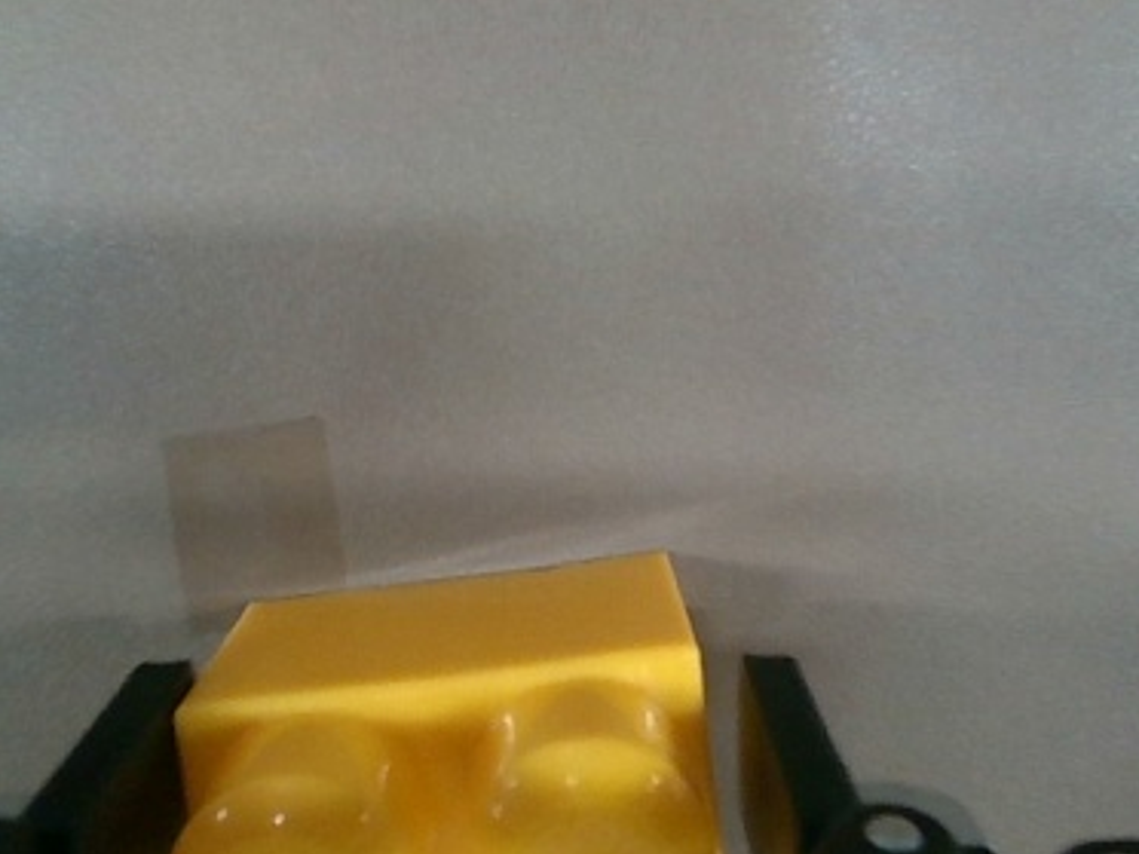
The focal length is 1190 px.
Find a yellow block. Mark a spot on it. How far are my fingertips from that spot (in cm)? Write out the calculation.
Where the fingertips would meet: pixel (470, 703), depth ≈ 16.4 cm
Yellow block: pixel (445, 754), depth ≈ 14.0 cm
Ahead = object depth - fingertip depth = 14.0 - 16.4 = -2.4 cm
Right of the fingertips ≈ -0.1 cm
Down from the fingertips ≈ -0.3 cm
Straight-line distance = sqrt(ahead^2 + right^2 + down^2) = sqrt((-2.4)^2 + (-0.1)^2 + (-0.3)^2) = 2.4 cm
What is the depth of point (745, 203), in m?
0.17
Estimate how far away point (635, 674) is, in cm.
14.0
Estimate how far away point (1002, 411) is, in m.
0.18
